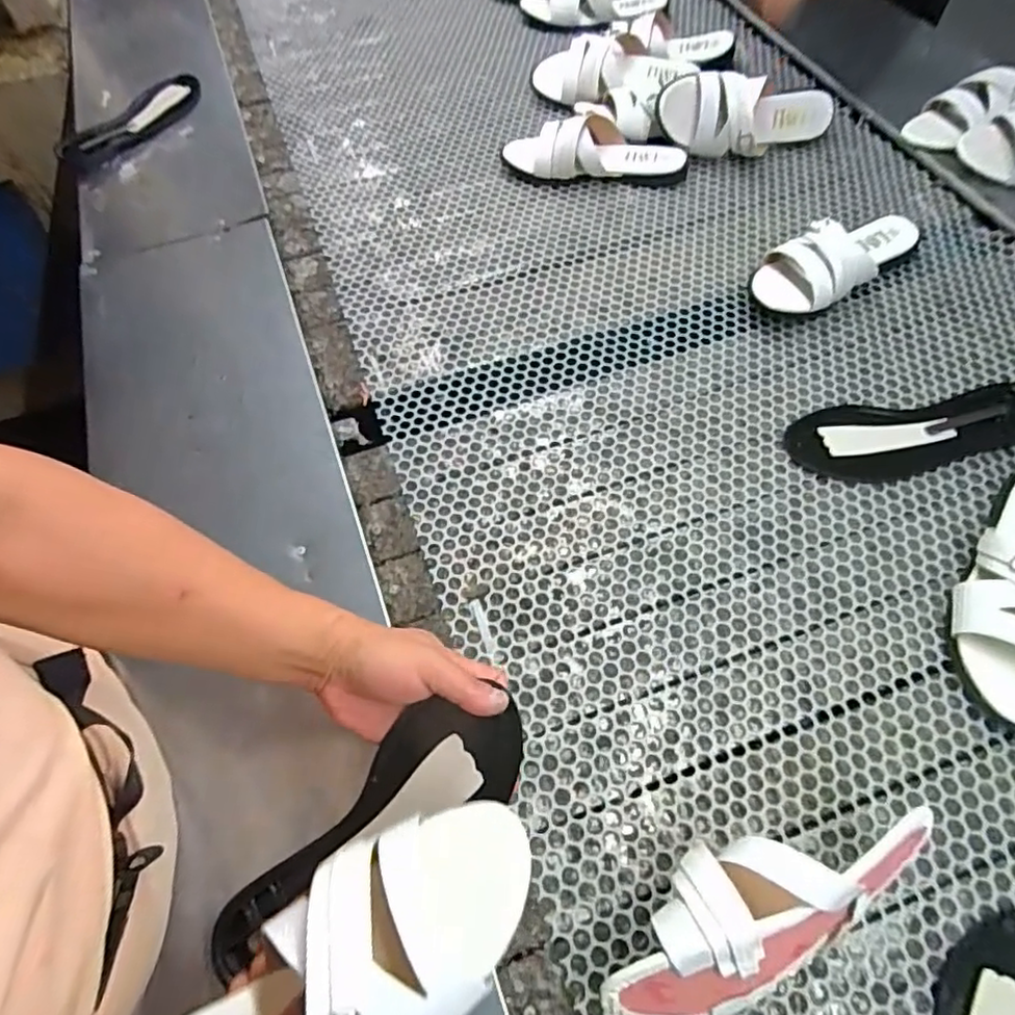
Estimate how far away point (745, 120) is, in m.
0.815
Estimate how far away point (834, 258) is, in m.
0.707
